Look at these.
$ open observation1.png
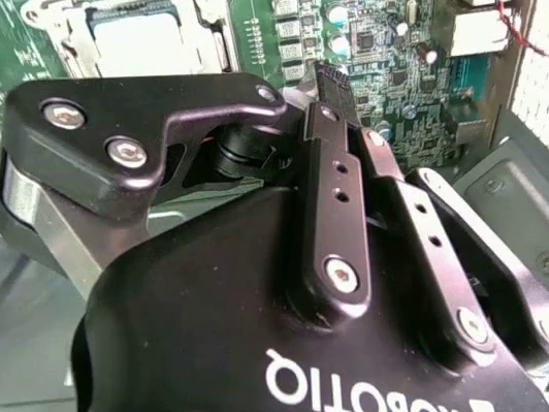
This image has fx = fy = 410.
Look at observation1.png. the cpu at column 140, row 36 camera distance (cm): 18.8
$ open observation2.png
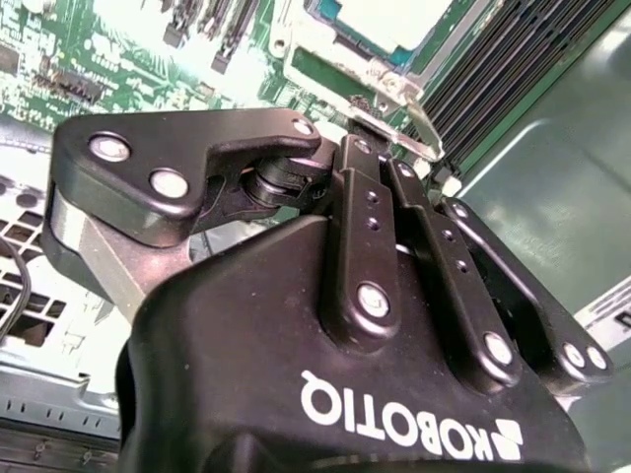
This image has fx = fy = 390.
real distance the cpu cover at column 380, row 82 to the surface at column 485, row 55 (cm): 4.8
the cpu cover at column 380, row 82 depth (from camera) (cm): 17.7
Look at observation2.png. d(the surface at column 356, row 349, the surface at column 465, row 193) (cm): 17.5
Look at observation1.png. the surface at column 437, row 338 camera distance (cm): 6.5
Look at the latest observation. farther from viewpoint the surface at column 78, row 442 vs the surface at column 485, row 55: surface at column 78, row 442
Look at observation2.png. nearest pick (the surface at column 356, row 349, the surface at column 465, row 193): surface at column 356, row 349
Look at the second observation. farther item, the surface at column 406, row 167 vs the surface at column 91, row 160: surface at column 406, row 167
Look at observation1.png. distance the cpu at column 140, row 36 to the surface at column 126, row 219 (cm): 14.5
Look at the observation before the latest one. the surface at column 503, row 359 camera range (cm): 7.2
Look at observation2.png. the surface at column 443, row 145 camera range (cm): 19.9
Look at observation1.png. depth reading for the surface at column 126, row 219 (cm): 7.2
